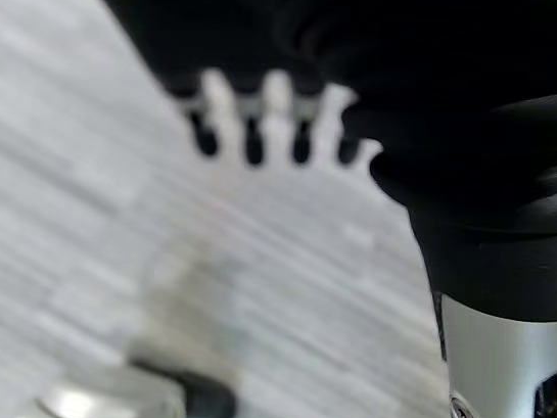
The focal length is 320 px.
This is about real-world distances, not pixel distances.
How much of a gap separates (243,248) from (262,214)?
7.2cm

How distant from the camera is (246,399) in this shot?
18.72 inches

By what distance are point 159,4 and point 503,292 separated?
11.8 cm

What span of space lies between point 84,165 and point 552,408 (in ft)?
2.13

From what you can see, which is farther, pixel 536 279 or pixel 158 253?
pixel 158 253

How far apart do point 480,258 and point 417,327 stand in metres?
0.53

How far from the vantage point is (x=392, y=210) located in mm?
618

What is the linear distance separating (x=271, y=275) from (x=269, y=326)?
0.08 m

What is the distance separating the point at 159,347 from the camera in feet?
1.59

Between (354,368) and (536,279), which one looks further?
(354,368)

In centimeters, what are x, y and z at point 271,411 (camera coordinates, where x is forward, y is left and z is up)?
(47.4, 1.1, -30.4)

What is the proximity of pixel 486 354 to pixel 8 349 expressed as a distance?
1.961 ft

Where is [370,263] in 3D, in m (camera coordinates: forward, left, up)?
(0.572, -0.167, -0.099)

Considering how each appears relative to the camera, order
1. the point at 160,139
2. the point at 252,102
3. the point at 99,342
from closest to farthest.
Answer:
the point at 252,102 < the point at 99,342 < the point at 160,139

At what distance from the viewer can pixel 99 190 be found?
1.830ft

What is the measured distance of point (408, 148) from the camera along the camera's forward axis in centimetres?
7.6

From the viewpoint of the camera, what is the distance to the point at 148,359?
1.570 ft

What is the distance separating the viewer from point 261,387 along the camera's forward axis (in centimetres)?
48.2

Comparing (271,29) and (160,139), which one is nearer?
(271,29)

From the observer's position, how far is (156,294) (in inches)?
20.08

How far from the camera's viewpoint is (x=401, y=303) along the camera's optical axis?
0.55 meters

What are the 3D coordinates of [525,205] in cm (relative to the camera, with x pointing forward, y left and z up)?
(6.9, -5.4, 0.1)

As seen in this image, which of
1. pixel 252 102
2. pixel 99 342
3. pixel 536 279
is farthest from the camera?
pixel 99 342
